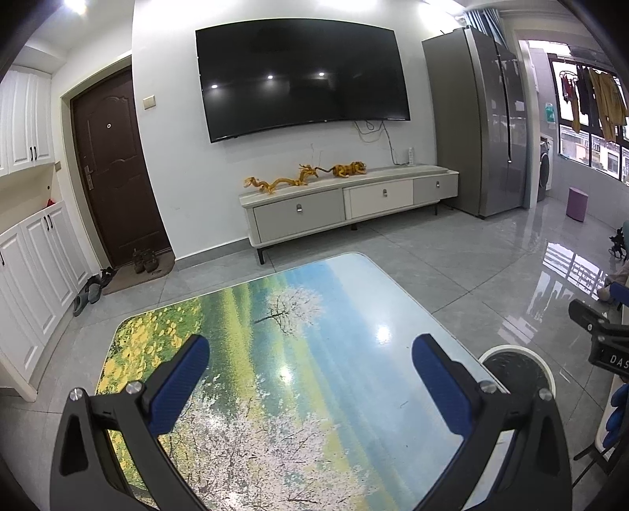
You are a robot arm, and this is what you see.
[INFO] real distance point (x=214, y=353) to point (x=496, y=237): 6 feet
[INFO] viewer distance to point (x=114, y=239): 6 feet
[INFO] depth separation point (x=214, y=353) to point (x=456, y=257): 3 feet
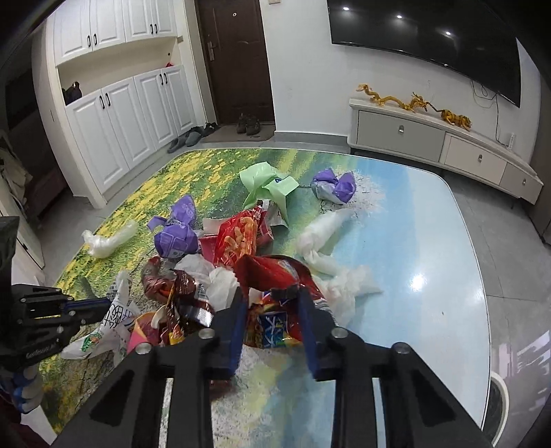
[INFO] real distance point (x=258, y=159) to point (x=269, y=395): 1 foot
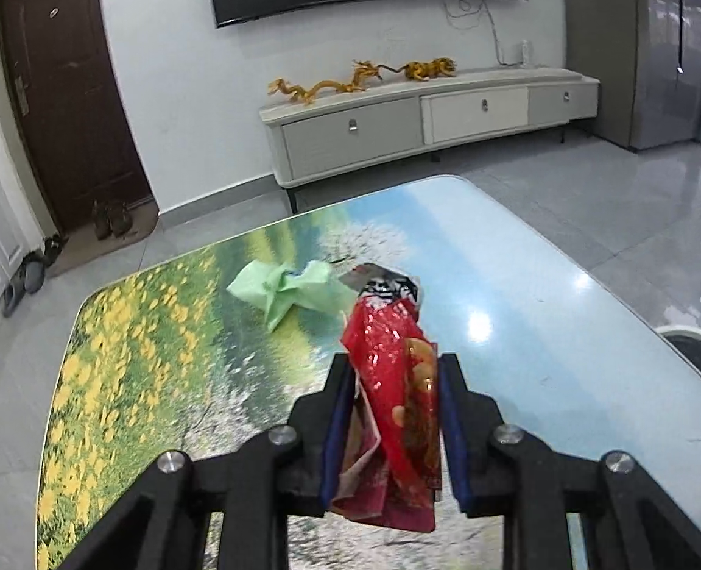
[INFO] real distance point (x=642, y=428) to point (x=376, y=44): 6 feet
